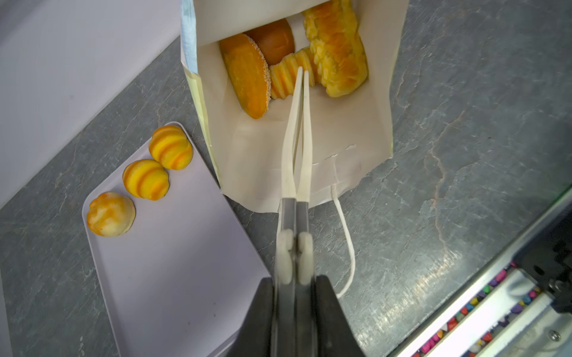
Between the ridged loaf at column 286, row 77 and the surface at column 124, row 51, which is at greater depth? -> Probably the surface at column 124, row 51.
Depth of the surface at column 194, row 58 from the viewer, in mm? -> That's 139 mm.
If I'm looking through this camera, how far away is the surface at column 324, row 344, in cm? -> Close to 6.2 cm.
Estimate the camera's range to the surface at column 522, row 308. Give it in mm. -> It's 230 mm away.
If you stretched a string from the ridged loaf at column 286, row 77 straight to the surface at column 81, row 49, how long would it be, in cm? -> About 47.6 cm apart.
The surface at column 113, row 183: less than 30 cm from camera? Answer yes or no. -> No.
